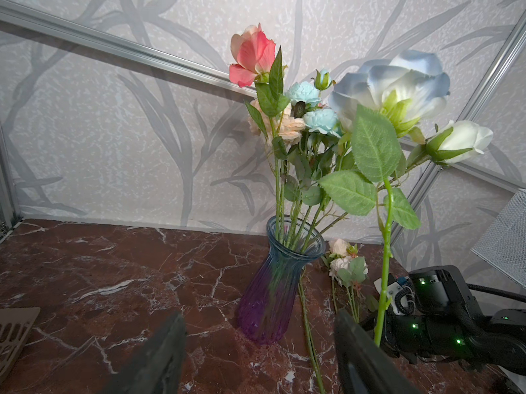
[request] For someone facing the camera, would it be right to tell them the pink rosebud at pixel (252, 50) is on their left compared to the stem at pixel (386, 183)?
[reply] No
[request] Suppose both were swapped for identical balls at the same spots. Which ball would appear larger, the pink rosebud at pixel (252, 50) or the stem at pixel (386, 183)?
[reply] The stem
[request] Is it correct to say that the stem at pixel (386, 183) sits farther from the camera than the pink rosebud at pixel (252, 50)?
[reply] No
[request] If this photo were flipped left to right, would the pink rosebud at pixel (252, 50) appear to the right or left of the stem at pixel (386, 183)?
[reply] Right
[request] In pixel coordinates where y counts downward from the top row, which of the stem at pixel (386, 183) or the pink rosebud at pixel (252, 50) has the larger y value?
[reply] The stem
